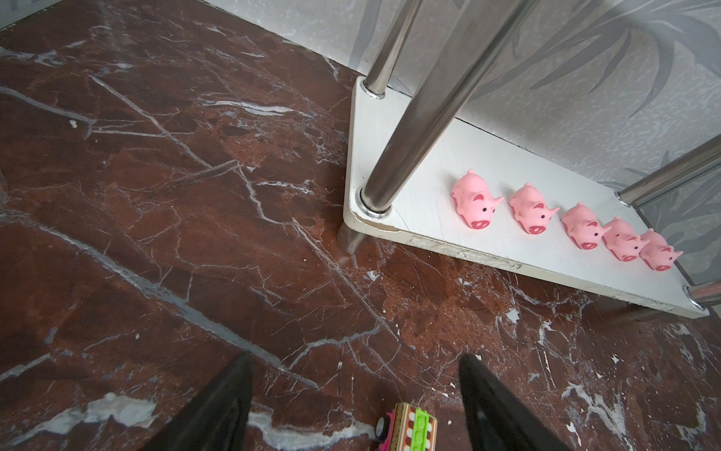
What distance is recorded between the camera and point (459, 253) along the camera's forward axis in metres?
0.220

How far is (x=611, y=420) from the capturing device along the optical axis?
26.2 centimetres

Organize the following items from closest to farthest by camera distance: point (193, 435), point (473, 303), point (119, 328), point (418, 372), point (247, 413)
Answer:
point (193, 435) < point (247, 413) < point (119, 328) < point (418, 372) < point (473, 303)

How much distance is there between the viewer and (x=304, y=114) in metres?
0.329

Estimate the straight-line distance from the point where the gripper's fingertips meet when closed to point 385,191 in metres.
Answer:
0.113

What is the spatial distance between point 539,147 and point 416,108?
612mm

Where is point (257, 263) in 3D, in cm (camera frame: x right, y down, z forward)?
(-8.4, 3.0, 20.8)

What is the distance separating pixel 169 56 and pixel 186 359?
12.26 inches

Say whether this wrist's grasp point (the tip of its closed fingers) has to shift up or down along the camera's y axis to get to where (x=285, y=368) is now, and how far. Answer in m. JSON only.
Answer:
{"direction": "down", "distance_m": 0.044}

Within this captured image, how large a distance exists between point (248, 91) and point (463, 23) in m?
0.283

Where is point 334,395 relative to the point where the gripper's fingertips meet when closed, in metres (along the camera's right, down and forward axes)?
(-0.017, 0.063, 0.086)

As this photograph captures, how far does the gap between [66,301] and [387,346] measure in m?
0.216

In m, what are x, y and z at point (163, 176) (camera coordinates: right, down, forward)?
(-0.167, -0.038, 0.216)

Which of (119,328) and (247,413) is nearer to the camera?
(247,413)

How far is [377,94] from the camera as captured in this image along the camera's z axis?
28.9 cm

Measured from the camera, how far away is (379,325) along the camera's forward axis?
0.220 m

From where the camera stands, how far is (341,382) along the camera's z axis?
0.611 feet

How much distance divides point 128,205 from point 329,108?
255 mm

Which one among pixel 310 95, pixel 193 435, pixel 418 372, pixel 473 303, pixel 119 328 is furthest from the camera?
pixel 310 95

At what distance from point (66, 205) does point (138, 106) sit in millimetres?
113

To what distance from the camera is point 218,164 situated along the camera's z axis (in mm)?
242

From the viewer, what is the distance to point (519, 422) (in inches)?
2.46

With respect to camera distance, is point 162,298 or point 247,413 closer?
point 247,413

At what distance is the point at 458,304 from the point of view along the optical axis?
26.5 cm

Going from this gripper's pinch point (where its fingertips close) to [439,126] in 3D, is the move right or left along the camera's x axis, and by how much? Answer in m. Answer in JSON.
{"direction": "right", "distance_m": 0.044}

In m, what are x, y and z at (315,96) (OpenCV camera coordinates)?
(-0.062, -0.170, 0.359)

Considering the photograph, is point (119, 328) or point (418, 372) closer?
point (119, 328)
